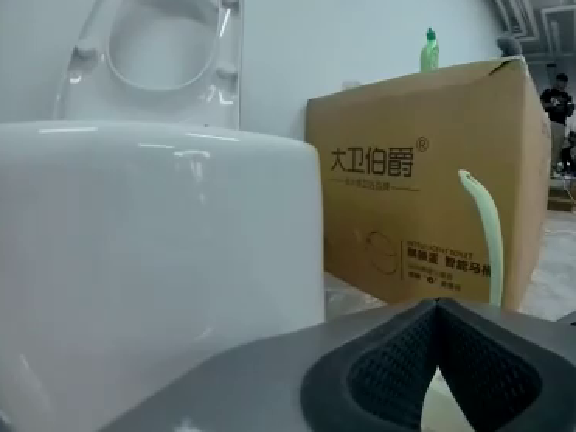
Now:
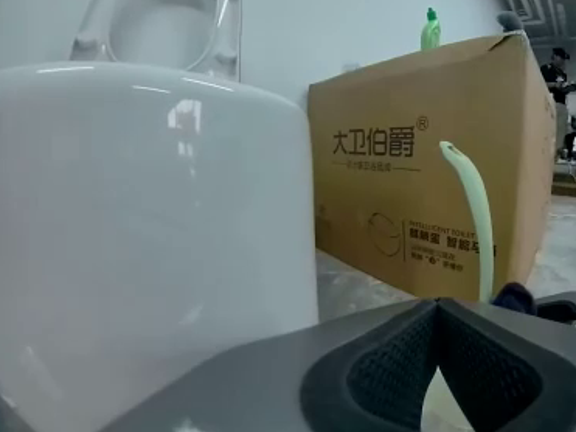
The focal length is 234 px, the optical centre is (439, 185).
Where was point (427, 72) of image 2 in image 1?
[427, 93]
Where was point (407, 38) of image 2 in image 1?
[404, 55]
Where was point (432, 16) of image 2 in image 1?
[431, 36]
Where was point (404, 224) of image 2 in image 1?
[402, 243]
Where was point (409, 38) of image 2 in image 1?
[406, 56]
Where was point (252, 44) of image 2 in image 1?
[252, 58]
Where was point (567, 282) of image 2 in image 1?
[562, 299]
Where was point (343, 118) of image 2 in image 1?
[342, 136]
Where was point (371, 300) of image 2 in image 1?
hidden
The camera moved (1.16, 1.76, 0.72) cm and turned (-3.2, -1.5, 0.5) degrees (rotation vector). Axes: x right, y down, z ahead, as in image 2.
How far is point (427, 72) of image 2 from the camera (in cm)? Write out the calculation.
Same point in image 1: (427, 93)
Lens distortion: too large to triangulate
Estimated depth ≈ 51.4 cm
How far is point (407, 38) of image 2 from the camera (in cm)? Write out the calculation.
Same point in image 1: (404, 55)
Lens distortion: too large to triangulate
Estimated depth ≈ 125.6 cm
